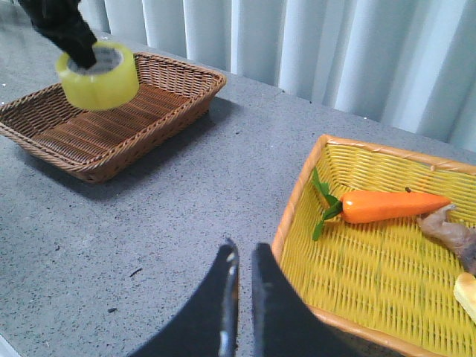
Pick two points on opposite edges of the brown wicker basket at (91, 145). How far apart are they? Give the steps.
True size ≈ 34.1 cm
Edges: (30, 152), (223, 75)
Apparent size = √((223 − 30)² + (152 − 75)²) = 208 px
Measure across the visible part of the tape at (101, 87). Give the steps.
True size ≈ 11.1 cm
Edges: (63, 88), (135, 65)
Apparent size = √((135 − 63)² + (88 − 65)²) = 76 px
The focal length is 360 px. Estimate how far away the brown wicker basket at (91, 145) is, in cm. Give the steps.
Depth = focal length × true size / apparent size = 360 × 34.1 / 208 = 59.0 cm
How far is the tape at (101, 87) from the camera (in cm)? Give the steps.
Depth = focal length × true size / apparent size = 360 × 11.1 / 76 = 52.6 cm
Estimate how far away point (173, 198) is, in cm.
51.8
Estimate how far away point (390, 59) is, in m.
0.66
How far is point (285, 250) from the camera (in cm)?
37.3
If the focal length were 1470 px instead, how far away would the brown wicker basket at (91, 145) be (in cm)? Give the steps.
Depth = focal length × true size / apparent size = 1470 × 34.1 / 208 = 241.0 cm
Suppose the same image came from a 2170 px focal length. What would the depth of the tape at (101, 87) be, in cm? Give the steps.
Depth = focal length × true size / apparent size = 2170 × 11.1 / 76 = 316.9 cm
